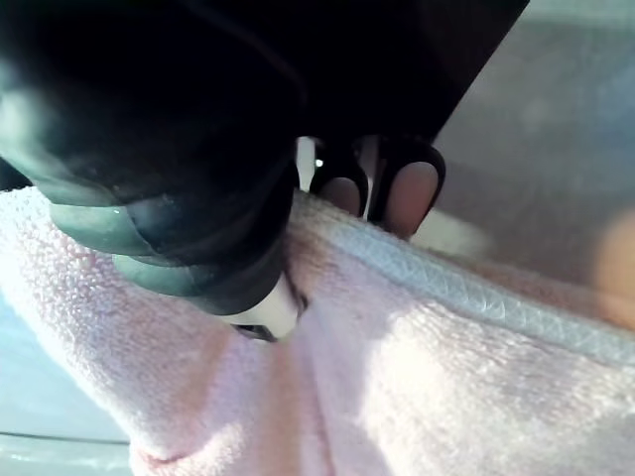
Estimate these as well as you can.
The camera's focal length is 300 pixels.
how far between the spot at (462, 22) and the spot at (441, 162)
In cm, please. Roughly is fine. About 4 cm, straight-line.
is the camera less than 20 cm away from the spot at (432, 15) yep
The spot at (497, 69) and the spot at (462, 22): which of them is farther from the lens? It's the spot at (497, 69).
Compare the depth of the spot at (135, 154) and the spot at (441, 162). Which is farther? Looks like the spot at (441, 162).
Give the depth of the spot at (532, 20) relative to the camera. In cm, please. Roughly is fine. Roughly 11 cm.
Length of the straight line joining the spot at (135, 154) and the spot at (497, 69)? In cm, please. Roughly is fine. Approximately 14 cm.
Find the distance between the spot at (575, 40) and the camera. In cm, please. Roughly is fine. It's about 11 cm away.
